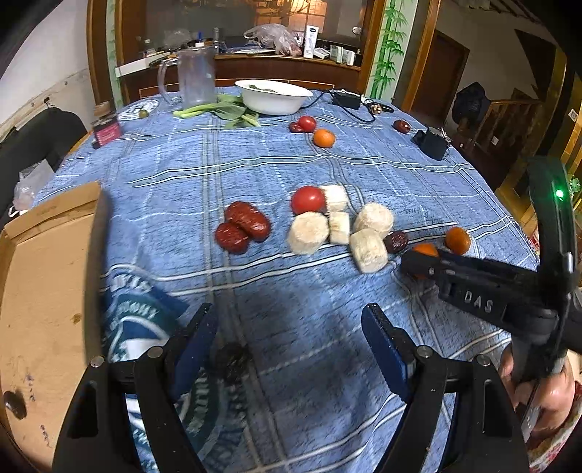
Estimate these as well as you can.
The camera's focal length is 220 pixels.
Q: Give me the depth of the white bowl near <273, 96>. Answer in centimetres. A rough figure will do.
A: approximately 33 centimetres
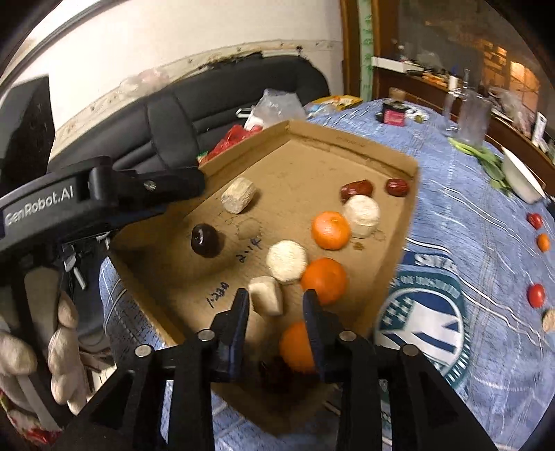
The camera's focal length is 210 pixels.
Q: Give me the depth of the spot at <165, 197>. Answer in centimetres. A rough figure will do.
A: approximately 10 centimetres
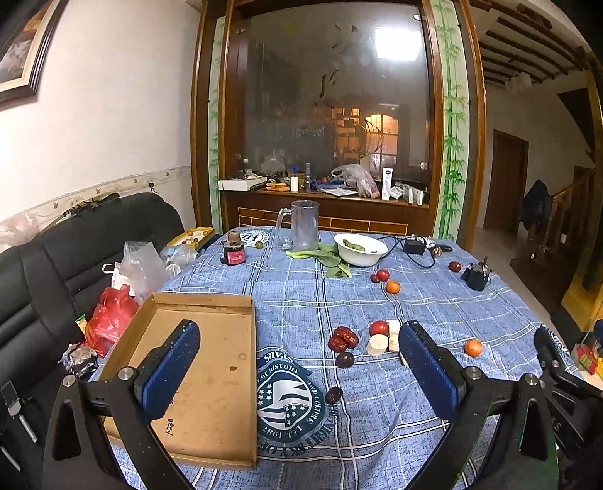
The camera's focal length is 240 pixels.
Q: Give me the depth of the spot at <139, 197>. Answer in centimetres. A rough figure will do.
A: approximately 114 centimetres
